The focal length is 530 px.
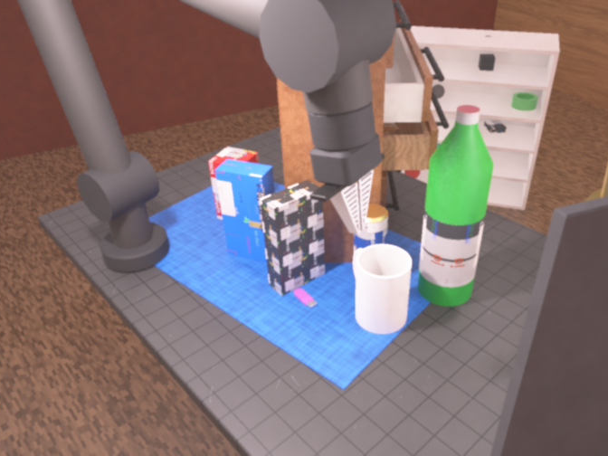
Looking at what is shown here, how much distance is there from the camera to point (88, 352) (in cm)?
189.4

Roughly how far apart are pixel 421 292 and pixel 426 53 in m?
0.44

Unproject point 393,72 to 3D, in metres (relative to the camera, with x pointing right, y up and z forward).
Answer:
(0.168, 0.291, 0.992)

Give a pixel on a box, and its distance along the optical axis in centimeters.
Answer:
(243, 205), 90.0 centimeters

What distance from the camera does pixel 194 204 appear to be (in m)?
1.13

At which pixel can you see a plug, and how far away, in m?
[305,298], 0.858 m

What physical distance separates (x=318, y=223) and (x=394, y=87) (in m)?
0.24

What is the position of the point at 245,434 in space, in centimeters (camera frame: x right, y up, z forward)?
(-7.3, -25.8, 66.6)

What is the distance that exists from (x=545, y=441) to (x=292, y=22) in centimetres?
38.1

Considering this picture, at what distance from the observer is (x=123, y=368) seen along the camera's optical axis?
1823 millimetres

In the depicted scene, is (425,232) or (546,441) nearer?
(546,441)

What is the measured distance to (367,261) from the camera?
2.642 feet

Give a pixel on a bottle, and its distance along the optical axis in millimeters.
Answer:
(454, 212), 739 millimeters

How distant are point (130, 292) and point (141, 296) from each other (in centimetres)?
2.3

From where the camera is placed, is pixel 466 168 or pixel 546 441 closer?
pixel 546 441

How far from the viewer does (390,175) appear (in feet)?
3.58

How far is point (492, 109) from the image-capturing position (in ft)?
7.84

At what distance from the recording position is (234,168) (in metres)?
0.88

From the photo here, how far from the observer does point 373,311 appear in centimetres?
77.3

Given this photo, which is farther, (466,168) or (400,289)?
(400,289)
